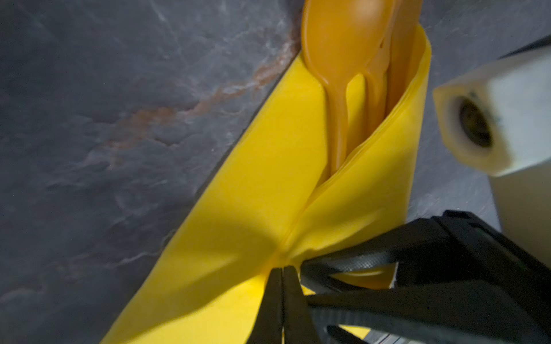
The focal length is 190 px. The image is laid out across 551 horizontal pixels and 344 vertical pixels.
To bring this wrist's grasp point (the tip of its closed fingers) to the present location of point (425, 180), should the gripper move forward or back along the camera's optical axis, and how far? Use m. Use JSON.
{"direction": "forward", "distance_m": 0.065}

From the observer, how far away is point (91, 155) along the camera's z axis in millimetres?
61

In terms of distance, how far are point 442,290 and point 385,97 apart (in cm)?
8.2

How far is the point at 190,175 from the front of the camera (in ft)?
0.249

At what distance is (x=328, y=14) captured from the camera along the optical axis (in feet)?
0.243

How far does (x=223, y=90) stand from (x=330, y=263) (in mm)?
94

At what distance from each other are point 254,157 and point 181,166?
1.13 inches

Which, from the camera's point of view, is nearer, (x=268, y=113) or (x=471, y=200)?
(x=268, y=113)

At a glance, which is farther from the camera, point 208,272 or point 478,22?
point 478,22

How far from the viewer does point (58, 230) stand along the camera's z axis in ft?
0.205

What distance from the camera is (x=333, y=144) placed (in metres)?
0.096

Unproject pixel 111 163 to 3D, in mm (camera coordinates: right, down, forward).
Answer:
(-55, -2, 64)

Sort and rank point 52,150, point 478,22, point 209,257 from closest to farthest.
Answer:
point 52,150 → point 209,257 → point 478,22

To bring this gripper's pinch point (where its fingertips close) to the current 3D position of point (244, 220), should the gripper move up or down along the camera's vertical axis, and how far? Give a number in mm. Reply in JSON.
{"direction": "up", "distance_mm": 29}

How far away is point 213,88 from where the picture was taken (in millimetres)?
71

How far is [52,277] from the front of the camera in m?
0.065

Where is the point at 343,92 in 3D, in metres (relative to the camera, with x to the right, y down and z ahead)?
(0.029, -0.032, 0.088)

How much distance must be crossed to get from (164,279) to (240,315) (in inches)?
1.87

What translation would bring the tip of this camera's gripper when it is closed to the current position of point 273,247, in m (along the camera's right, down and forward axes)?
(-0.002, -0.013, 0.006)

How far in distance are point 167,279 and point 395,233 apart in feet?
0.380

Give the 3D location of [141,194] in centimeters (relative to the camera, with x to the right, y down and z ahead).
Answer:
(-5.0, 0.9, 7.0)

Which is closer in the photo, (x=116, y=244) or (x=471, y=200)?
(x=116, y=244)

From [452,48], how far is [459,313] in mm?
144

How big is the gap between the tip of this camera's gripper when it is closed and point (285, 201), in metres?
0.036

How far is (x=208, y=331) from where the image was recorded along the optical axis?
0.324 ft

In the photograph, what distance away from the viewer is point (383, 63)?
0.300ft

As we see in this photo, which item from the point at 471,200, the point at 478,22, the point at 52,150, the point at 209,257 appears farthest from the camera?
the point at 471,200
